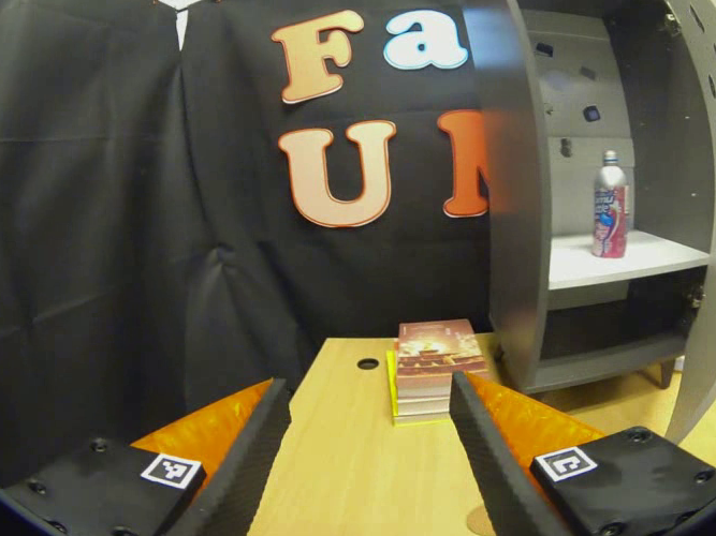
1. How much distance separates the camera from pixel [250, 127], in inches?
35.1 inches
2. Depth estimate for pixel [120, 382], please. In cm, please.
60.5 centimeters
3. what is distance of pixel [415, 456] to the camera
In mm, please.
520 millimeters
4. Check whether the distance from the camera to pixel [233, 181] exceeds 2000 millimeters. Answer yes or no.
No
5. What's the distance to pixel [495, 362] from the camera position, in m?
0.750 meters
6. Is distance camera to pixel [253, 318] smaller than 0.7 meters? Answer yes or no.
No
